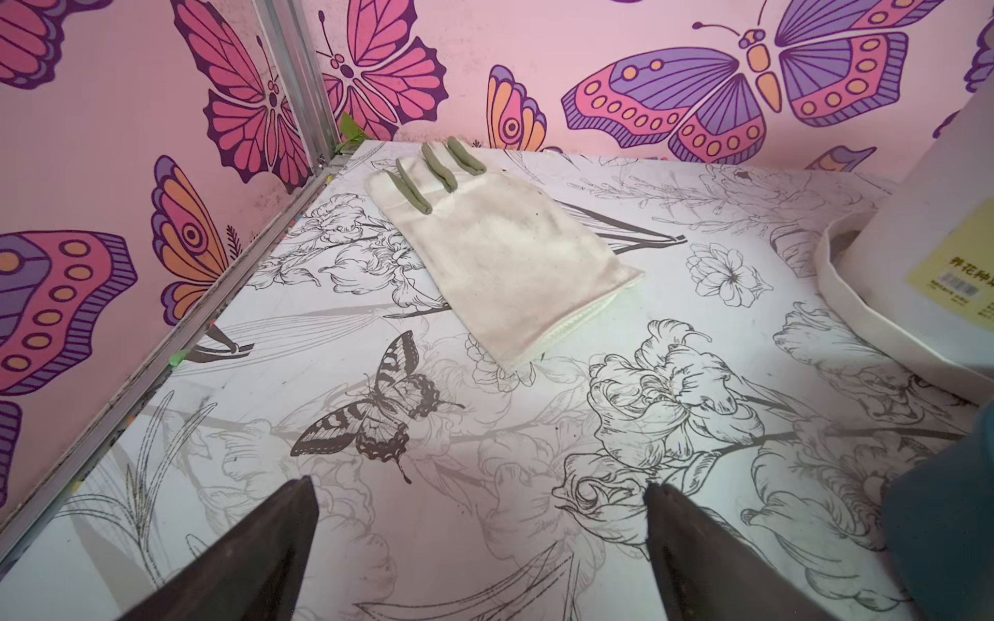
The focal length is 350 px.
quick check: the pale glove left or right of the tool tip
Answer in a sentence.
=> The pale glove lies to the gripper's right.
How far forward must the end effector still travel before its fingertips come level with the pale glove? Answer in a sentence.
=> Ignoring sideways offset, the pale glove is ahead of the fingertips along the approach axis by 7.7in.
